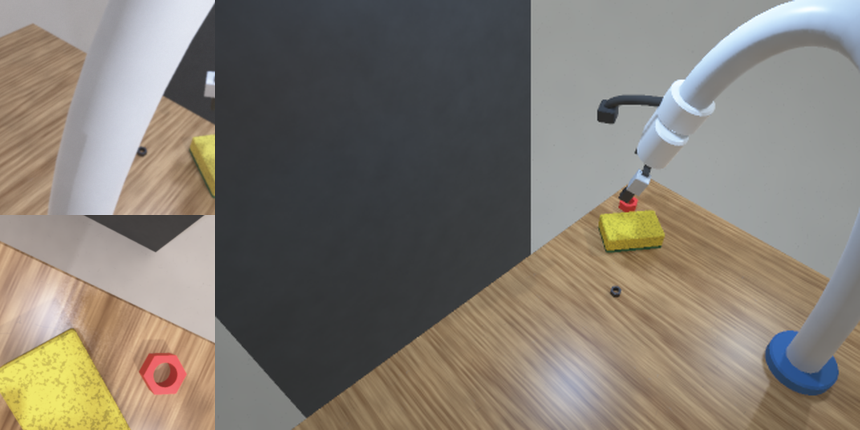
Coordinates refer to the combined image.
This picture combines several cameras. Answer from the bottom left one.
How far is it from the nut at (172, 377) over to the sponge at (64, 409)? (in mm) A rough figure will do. 95 mm.
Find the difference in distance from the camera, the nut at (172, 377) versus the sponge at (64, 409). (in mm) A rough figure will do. 37 mm.
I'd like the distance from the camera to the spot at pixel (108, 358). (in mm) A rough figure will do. 234 mm.
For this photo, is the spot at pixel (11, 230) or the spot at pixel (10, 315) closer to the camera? The spot at pixel (10, 315).
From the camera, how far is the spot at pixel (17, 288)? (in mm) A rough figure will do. 223 mm.
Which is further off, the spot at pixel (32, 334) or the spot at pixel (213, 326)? The spot at pixel (213, 326).
